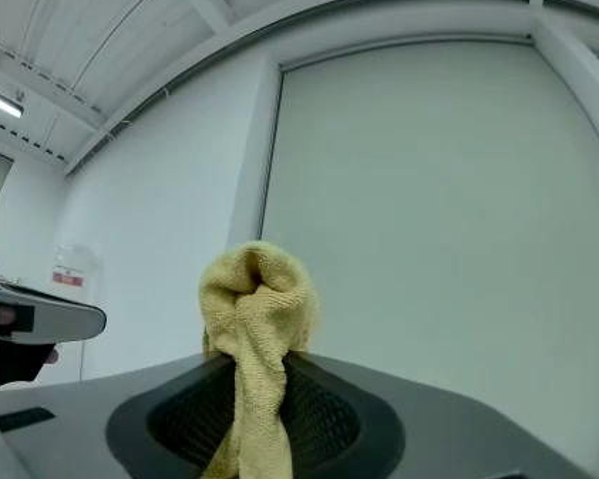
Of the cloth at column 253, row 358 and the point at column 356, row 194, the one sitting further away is the point at column 356, row 194.
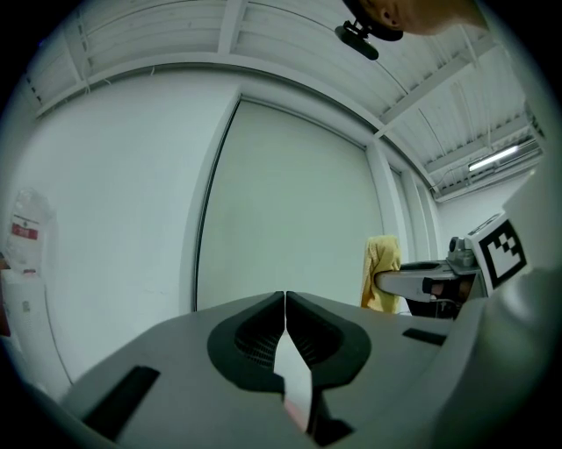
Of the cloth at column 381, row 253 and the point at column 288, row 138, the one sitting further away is the point at column 288, row 138.
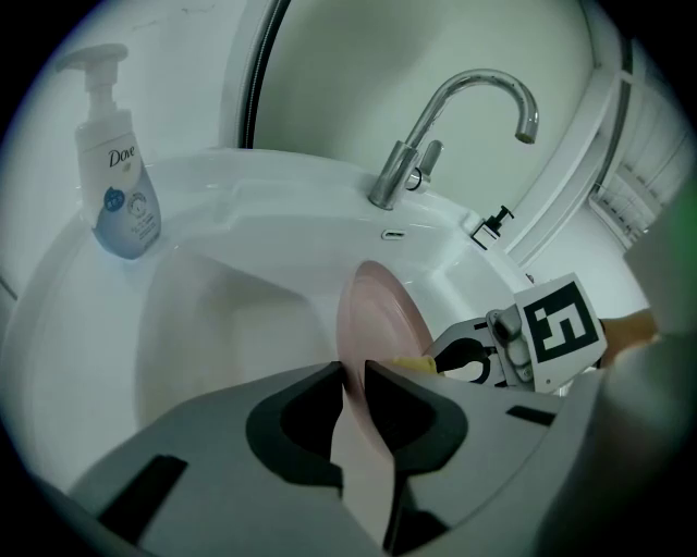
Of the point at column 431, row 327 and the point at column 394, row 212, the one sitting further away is the point at column 431, row 327.
